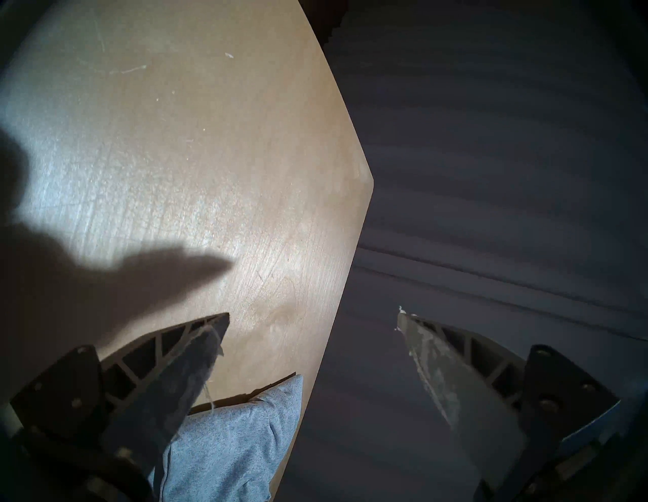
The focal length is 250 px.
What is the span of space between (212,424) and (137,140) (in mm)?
196

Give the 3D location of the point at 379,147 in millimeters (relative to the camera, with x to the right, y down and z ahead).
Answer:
(266, -448, 1057)

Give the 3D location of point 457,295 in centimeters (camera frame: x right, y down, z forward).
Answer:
(47.5, 15.7, 81.2)

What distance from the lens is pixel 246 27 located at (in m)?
0.140

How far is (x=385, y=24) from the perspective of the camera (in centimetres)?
125.2

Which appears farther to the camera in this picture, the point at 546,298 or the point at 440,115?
the point at 440,115

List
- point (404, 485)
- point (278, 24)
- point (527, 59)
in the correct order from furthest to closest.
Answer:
point (527, 59) → point (404, 485) → point (278, 24)

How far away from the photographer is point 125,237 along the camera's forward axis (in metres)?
0.112

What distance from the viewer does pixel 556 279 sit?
2.289 feet

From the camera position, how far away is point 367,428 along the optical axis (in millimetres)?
799

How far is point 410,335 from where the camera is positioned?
0.100 metres

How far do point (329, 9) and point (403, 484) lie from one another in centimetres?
247.0

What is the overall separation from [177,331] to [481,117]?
1.258 meters

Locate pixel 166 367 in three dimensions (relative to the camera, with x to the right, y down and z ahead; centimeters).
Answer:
(-4.5, 3.4, 6.6)

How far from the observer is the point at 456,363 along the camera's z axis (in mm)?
71

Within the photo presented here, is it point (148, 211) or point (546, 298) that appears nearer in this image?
point (148, 211)

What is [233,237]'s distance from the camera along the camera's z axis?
178 mm

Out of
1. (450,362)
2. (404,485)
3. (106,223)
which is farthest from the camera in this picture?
(404,485)

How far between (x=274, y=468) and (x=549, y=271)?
0.965 meters

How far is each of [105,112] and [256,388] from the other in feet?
0.867

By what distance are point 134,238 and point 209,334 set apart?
6.9 cm

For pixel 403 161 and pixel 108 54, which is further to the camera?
pixel 403 161

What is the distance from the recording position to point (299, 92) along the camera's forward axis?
0.206m
